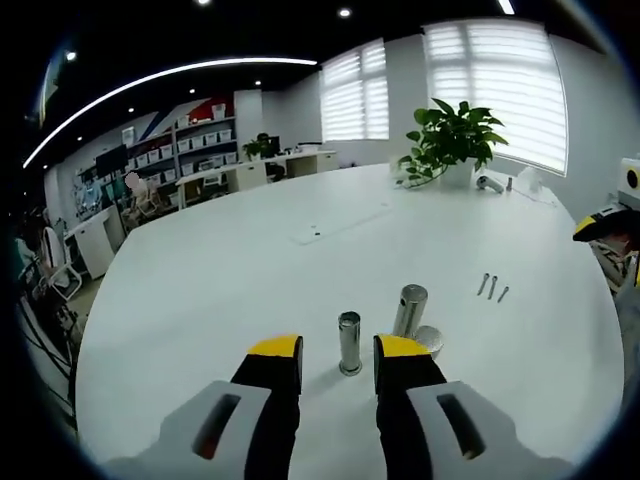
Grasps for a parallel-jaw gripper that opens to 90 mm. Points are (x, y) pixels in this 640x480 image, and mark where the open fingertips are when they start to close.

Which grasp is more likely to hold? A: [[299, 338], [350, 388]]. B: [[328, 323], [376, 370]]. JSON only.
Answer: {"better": "B", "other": "slips"}

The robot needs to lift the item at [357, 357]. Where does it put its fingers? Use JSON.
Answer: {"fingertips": [[325, 345], [374, 345]]}

